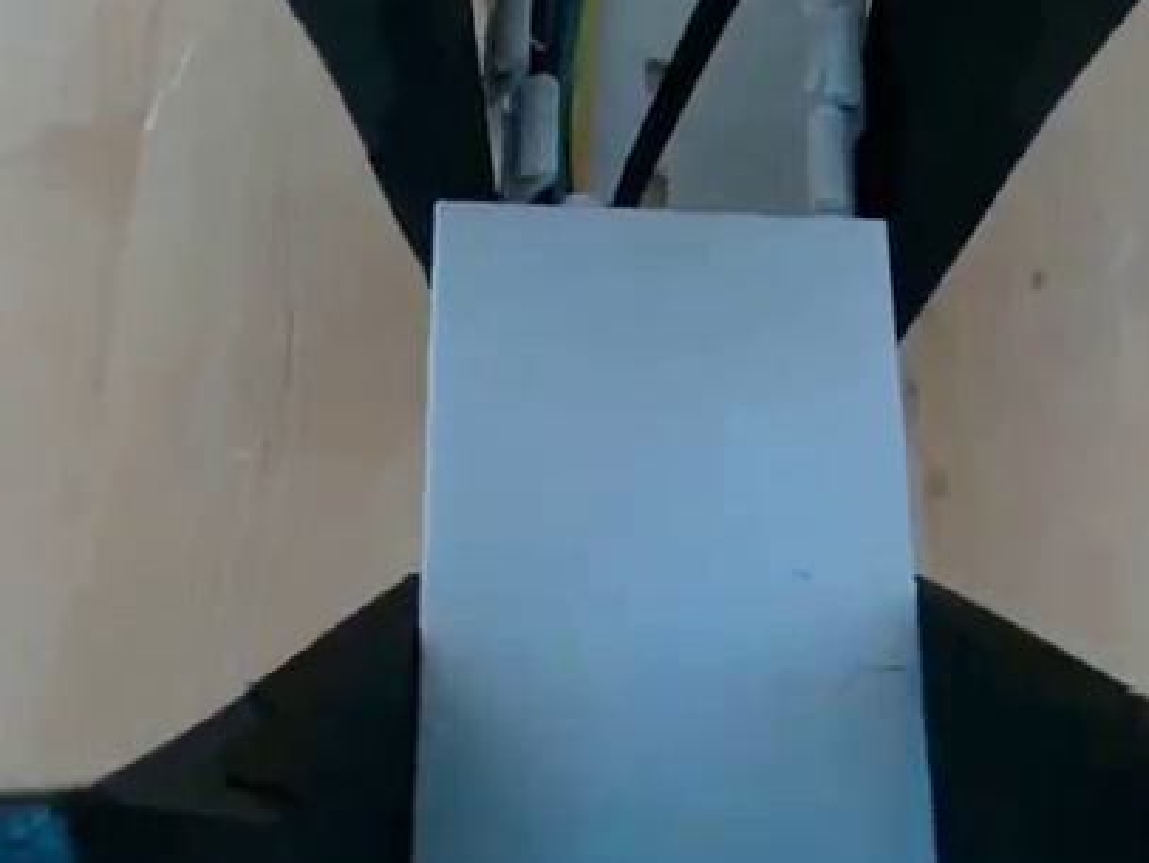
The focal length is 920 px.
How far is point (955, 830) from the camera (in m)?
0.083
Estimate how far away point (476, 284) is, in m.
0.093
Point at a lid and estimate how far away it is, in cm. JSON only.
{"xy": [669, 572], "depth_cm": 8.6}
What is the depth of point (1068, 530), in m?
0.134
